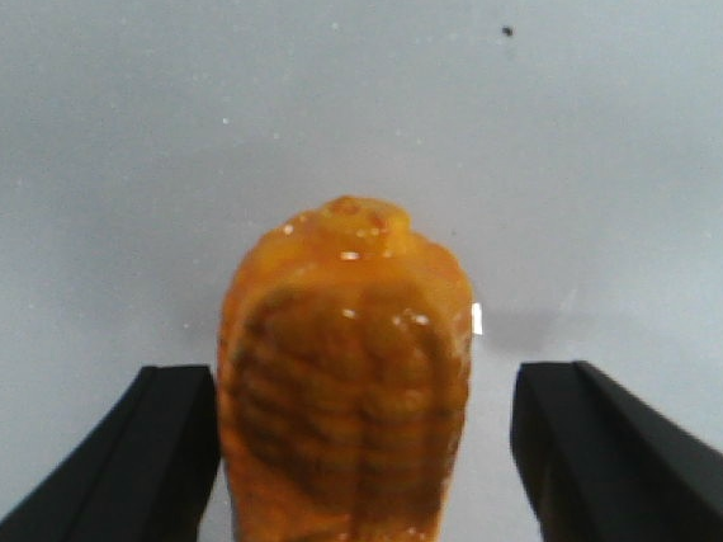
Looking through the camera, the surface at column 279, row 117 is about 12cm away.
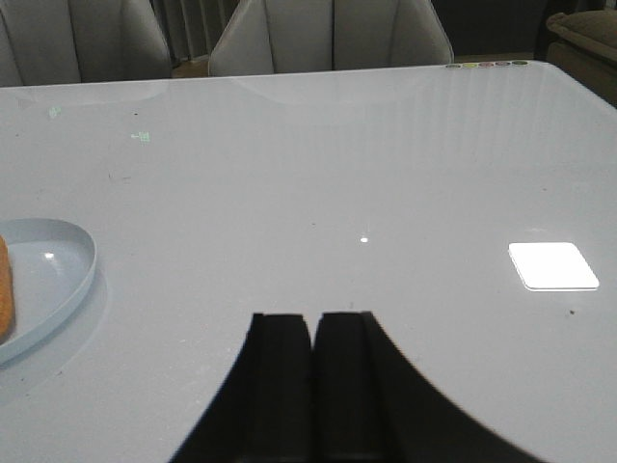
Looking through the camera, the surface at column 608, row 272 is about 36cm away.
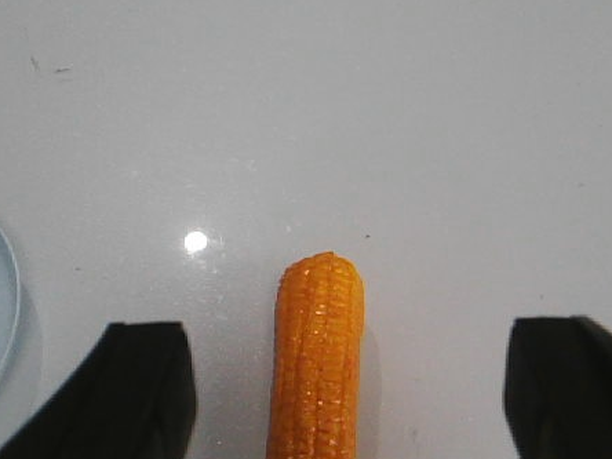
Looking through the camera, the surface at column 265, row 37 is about 48cm away.
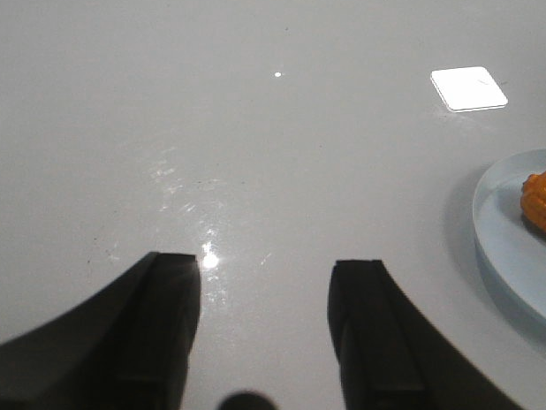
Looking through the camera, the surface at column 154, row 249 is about 35cm away.
